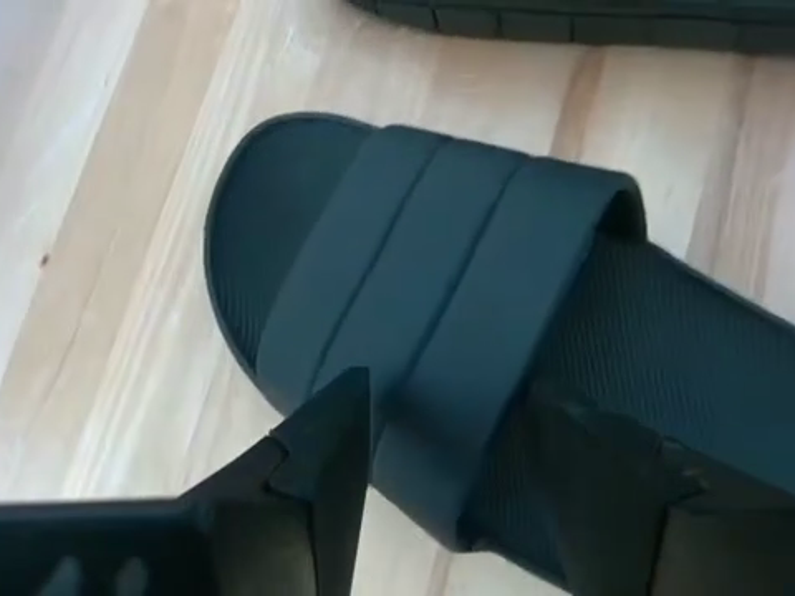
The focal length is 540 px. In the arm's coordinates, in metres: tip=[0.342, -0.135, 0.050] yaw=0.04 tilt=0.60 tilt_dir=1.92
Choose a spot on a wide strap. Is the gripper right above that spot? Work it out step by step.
Wide strap: pixel (433, 283)
Going straight down, the gripper lands at: (457, 398)
Error right in the image ≈ -0.006 m
Error up in the image ≈ 0.027 m
Image right, in the arm's axes = (cos(yaw), sin(yaw)) = (cos(0.04), sin(0.04)) = (0.999, 0.040)
Image up, in the arm's axes = (-sin(yaw), cos(yaw)) = (-0.040, 0.999)
Move = error right × image right + error up × image up = -0.006 × (0.999, 0.040) + 0.027 × (-0.040, 0.999) = (-0.007, 0.027) m
Goal = tip + move = (0.342, -0.135) + (-0.007, 0.027) = (0.335, -0.108) m
Distance to move = √((-0.007)² + 0.027²) = 0.028 m
Lined up (within 0.02 m)? 0.028 ≥ 0.02, so no
